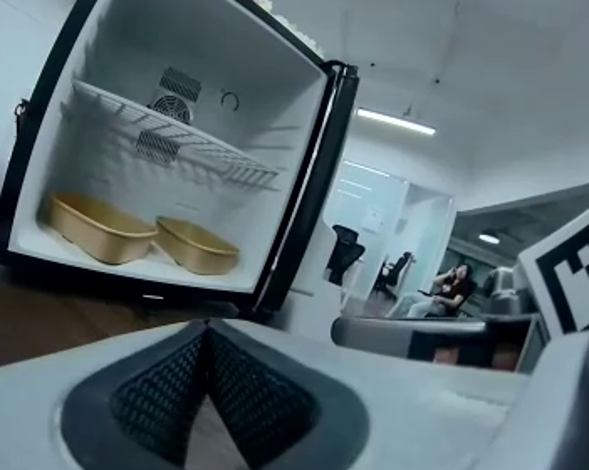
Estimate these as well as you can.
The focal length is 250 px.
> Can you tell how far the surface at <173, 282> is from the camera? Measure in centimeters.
Roughly 34 cm.
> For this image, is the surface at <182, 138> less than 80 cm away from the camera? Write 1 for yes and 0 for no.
1
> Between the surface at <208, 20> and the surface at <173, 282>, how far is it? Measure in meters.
About 0.42 m, straight-line.
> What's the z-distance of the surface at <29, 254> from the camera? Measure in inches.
Looks like 7 in.
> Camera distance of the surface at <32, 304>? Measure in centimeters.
Depth: 19 cm.
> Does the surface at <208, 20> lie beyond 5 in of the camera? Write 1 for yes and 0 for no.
1
